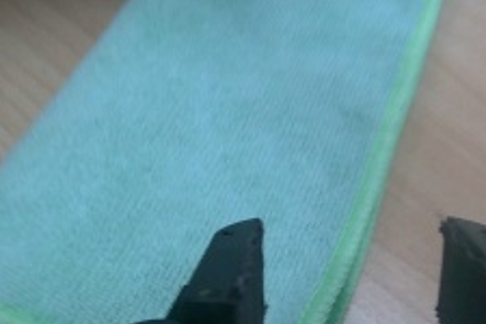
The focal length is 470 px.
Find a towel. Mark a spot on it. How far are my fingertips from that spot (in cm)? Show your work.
Where the fingertips would meet: at (349, 264), depth: about 11.2 cm
Towel: at (223, 117), depth: about 18.2 cm
Ahead = object depth - fingertip depth = 18.2 - 11.2 = 7.0 cm
Right of the fingertips: about -4.3 cm
Down from the fingertips: about -5.2 cm
Distance = sqrt(ahead^2 + right^2 + down^2) = sqrt(7.0^2 + (-4.3)^2 + (-5.2)^2) = 9.7 cm
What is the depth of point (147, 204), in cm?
16.4
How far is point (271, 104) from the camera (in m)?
0.19
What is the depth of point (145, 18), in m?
0.20
